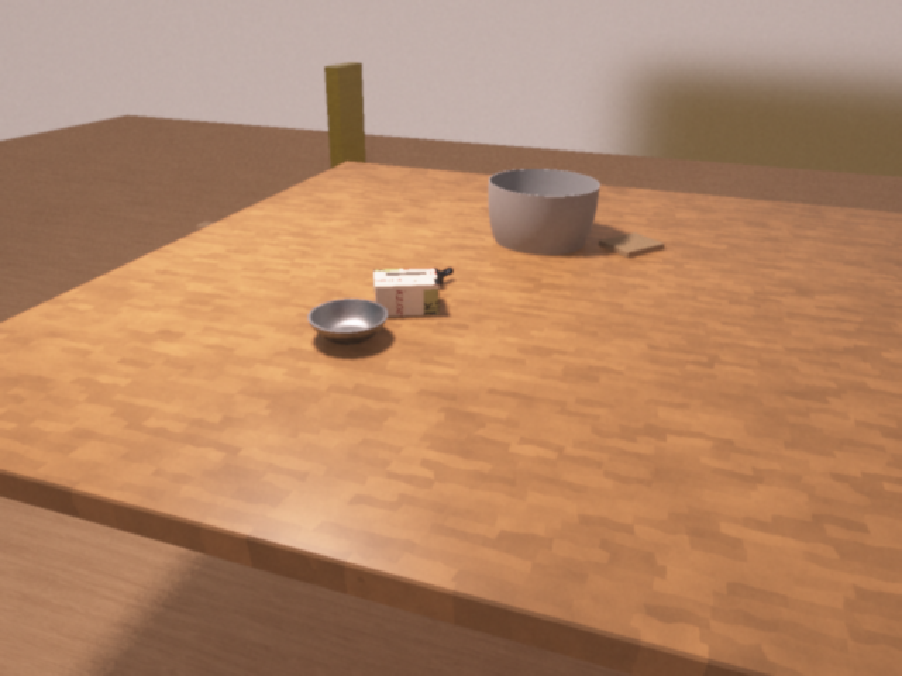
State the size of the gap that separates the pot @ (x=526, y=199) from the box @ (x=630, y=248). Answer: 0.6 inches
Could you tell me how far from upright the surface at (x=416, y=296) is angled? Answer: 0°
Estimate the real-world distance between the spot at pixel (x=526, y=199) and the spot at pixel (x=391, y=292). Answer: 10.8 inches
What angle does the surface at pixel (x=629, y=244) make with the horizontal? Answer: 1°
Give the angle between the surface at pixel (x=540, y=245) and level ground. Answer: 75°
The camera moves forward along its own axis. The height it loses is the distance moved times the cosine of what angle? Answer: 63°
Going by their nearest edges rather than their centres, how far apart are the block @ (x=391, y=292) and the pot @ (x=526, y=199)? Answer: 7.6 inches
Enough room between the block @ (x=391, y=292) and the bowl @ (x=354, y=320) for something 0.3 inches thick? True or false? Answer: True
